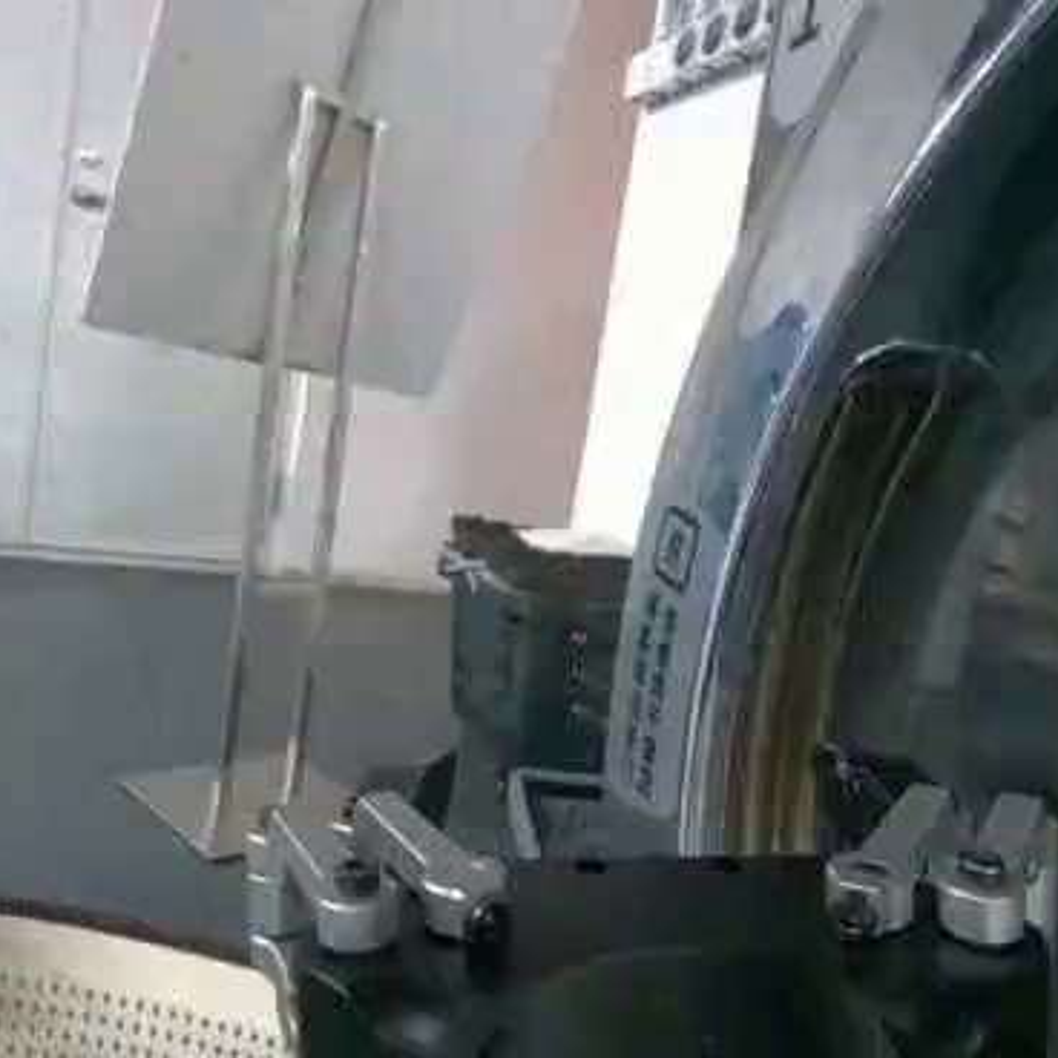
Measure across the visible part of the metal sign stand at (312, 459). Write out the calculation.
True size ≈ 88.4 cm
Edges: (210, 857), (373, 225)
Apparent size = √((373 − 210)² + (857 − 225)²) = 653 px
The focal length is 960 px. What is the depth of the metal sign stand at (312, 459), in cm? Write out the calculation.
Depth = focal length × true size ÷ apparent size = 960 × 88.4 ÷ 653 = 130.0 cm
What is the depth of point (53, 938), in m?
0.62
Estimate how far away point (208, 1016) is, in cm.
61.8
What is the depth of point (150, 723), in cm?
168.1
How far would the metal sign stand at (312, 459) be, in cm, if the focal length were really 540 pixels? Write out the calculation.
Depth = focal length × true size ÷ apparent size = 540 × 88.4 ÷ 653 = 73.1 cm
